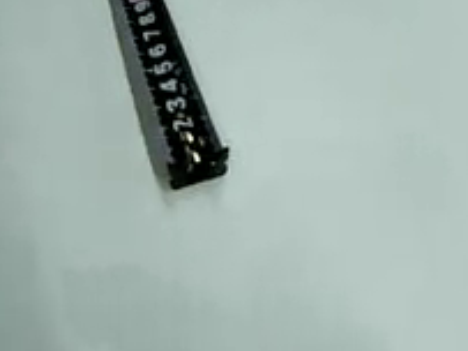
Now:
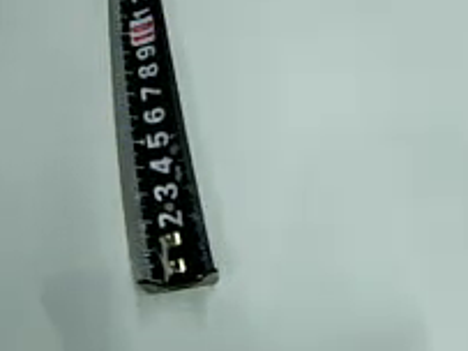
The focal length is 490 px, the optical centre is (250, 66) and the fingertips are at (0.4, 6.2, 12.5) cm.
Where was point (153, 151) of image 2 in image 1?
[175, 116]
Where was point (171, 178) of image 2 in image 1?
[196, 146]
